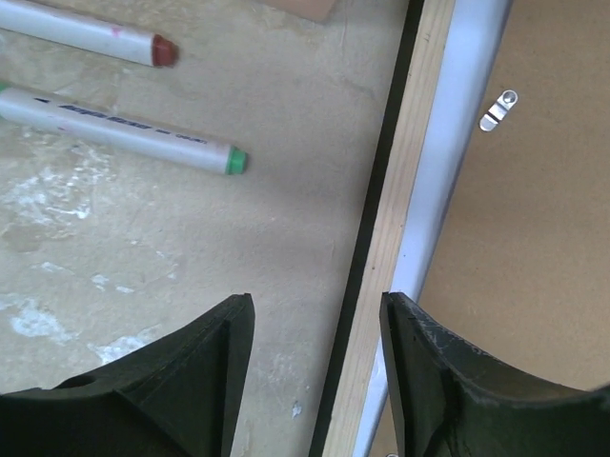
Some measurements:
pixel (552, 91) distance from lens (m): 0.206
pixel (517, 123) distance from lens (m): 0.207
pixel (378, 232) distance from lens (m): 0.185
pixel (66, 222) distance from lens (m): 0.181
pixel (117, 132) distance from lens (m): 0.172
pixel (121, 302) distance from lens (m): 0.187
